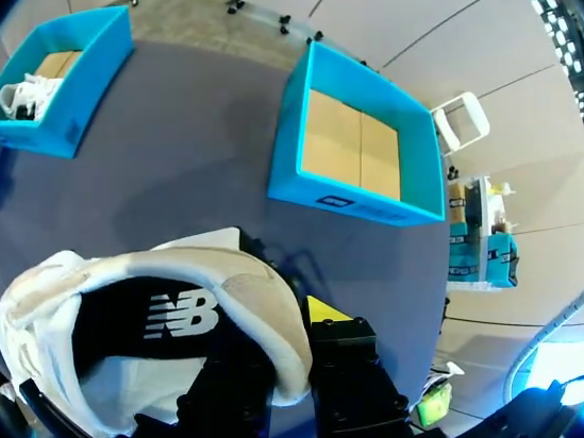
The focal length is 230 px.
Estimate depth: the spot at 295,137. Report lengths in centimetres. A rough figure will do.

31

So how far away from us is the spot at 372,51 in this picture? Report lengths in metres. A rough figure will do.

1.50

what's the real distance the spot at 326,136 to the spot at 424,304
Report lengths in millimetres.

568

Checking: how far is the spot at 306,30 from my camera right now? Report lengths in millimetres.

1502

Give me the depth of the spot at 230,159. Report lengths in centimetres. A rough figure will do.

39

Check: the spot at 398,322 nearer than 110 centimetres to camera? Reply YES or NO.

YES.

